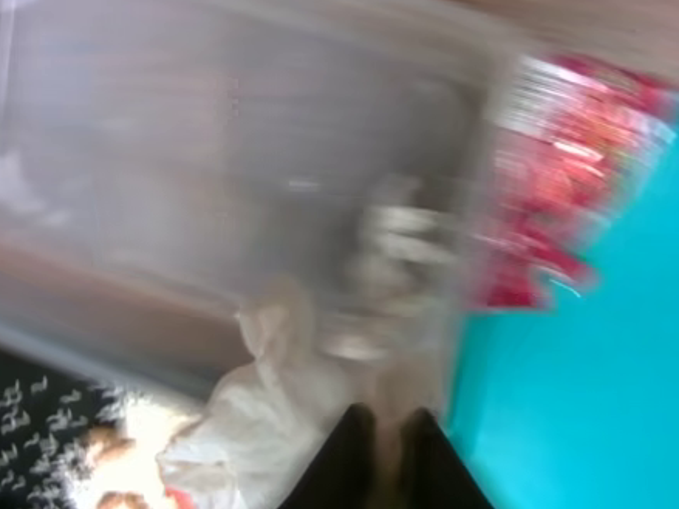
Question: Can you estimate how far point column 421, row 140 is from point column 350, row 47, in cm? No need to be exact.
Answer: approx. 6 cm

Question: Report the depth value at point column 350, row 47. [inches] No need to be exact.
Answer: approx. 11 in

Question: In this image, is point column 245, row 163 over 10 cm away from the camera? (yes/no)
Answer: yes

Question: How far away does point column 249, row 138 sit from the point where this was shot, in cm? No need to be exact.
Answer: approx. 30 cm

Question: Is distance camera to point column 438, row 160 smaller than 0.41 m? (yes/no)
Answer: yes

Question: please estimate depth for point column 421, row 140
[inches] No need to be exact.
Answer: approx. 11 in

